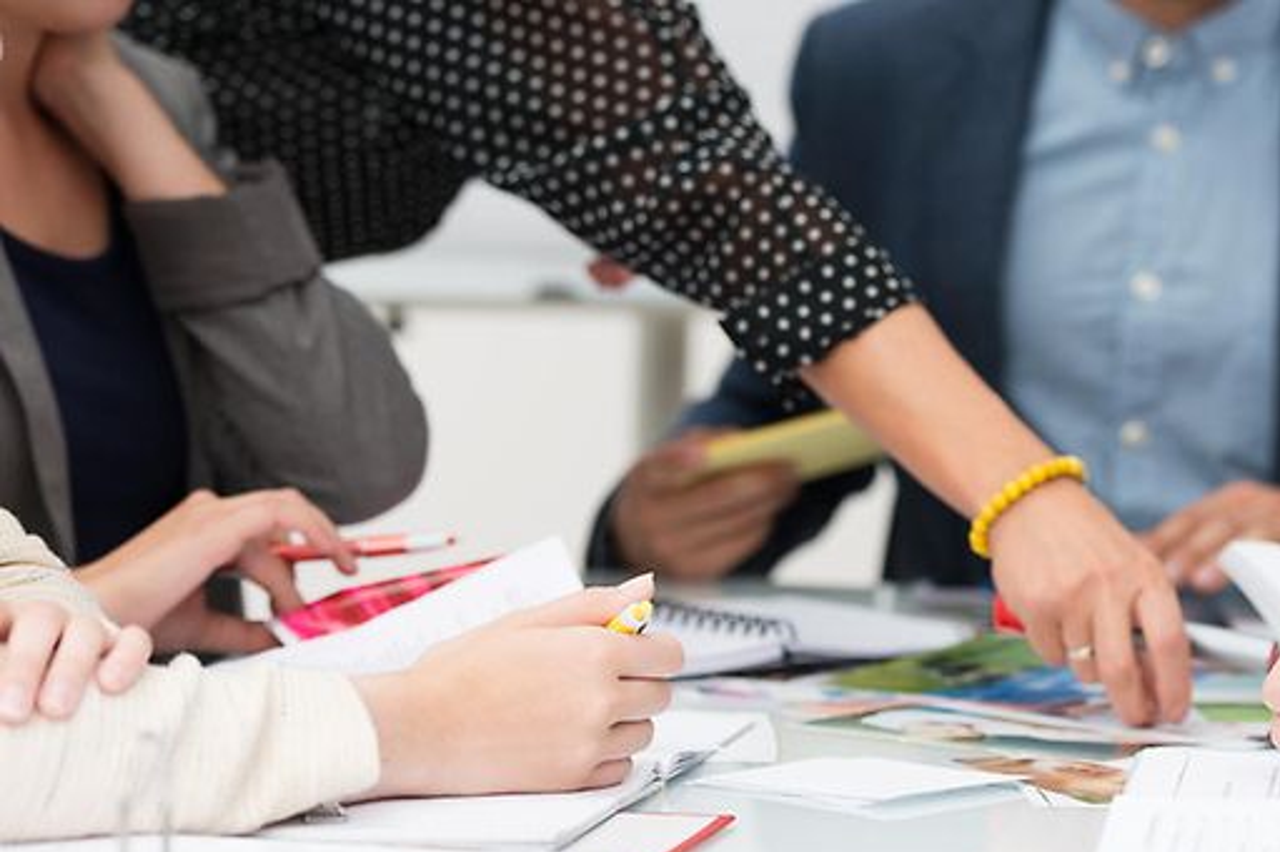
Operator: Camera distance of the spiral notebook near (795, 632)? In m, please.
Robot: 1.886 m
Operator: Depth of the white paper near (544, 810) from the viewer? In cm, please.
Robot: 140.7 cm
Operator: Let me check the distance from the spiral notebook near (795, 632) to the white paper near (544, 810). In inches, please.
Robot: 19.3 in
